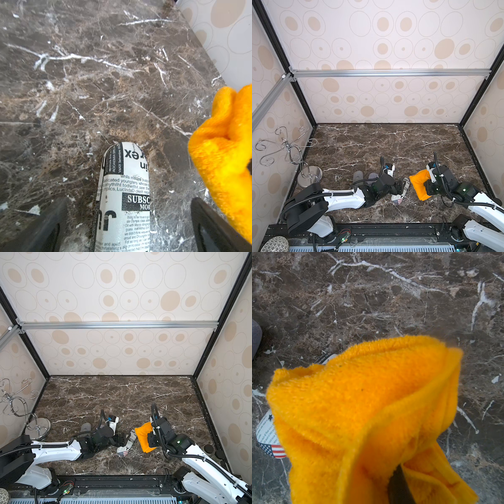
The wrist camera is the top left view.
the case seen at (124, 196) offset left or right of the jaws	left by 0.003 m
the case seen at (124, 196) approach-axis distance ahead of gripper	0.039 m
